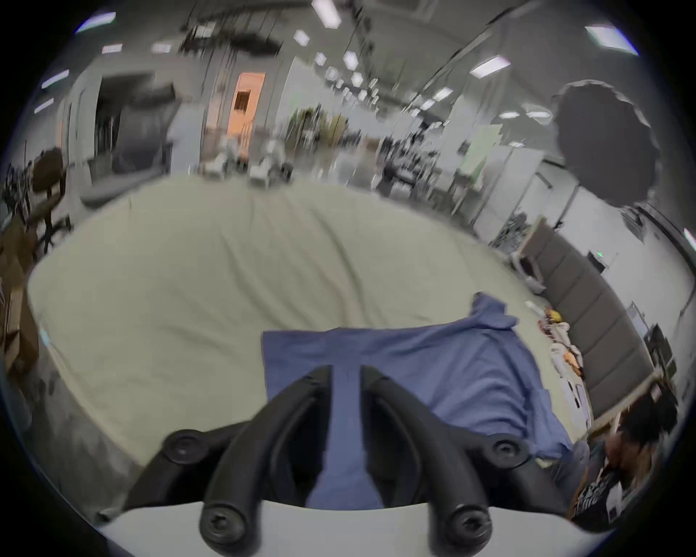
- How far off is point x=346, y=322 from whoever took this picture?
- Roughly 31.8 cm from the viewpoint.
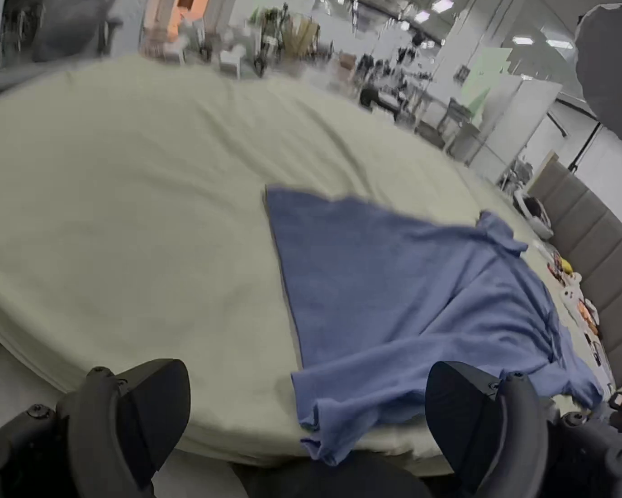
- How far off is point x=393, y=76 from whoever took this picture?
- Roughly 336.5 cm from the viewpoint.
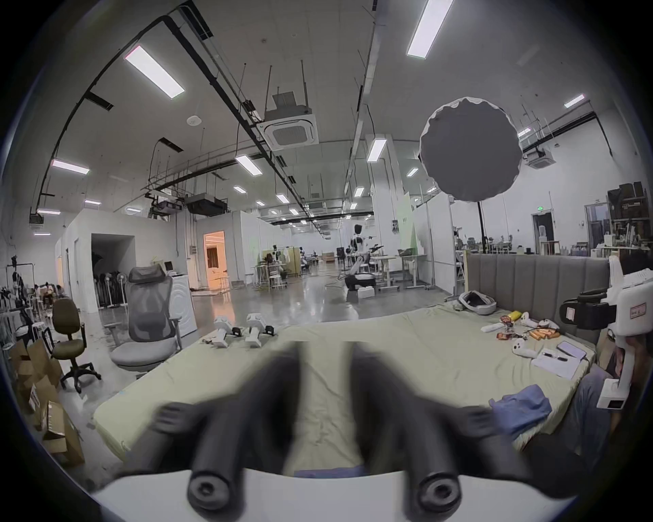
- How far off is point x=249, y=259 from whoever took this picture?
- Roughly 702.4 cm from the viewpoint.
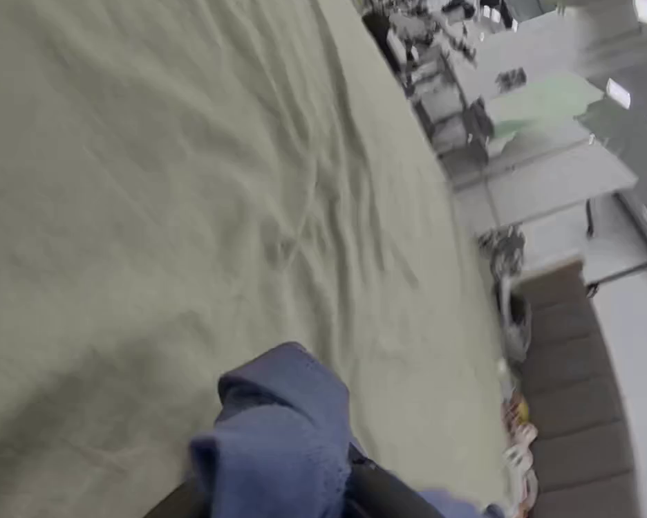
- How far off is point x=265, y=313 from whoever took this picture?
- Roughly 17.0 cm from the viewpoint.
